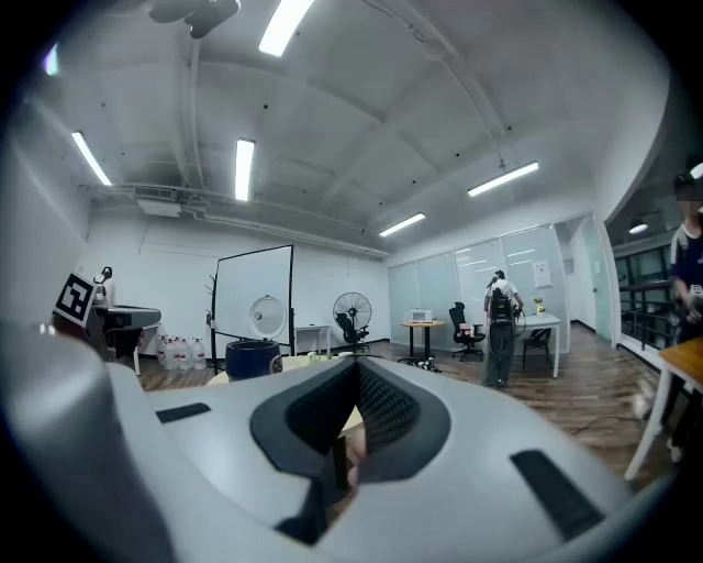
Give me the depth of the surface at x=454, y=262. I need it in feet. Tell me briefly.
Looks like 11.5 feet.
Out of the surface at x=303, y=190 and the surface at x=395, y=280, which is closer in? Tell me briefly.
The surface at x=303, y=190 is in front.
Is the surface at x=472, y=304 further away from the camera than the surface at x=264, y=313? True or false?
True
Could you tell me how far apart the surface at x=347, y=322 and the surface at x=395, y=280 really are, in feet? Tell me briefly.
roughly 6.6 feet
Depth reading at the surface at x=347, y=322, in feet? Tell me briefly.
12.2 feet or so.
